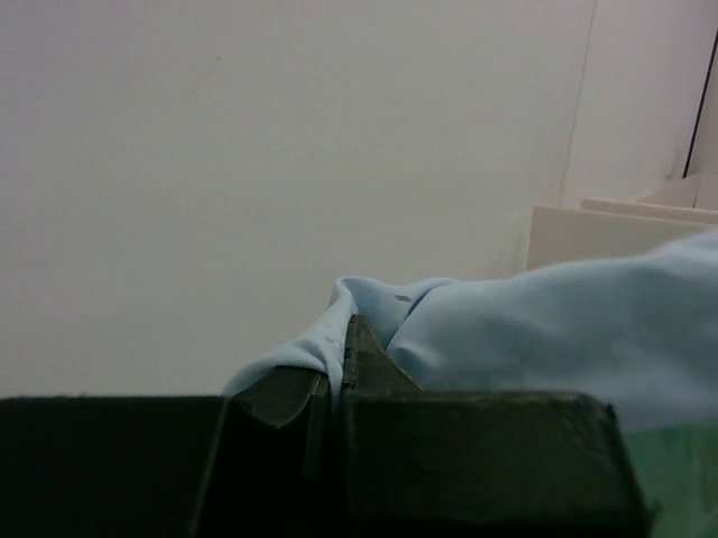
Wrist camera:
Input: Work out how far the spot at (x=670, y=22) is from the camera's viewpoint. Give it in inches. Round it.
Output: 43 in.
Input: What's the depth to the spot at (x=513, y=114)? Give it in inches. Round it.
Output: 26 in.
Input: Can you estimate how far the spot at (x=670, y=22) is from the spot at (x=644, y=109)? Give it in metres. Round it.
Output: 0.21 m.
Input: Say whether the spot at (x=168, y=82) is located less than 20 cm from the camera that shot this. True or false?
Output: False.
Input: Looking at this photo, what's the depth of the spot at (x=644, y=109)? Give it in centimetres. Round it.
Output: 115 cm.
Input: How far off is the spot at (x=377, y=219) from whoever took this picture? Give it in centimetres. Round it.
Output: 52 cm.
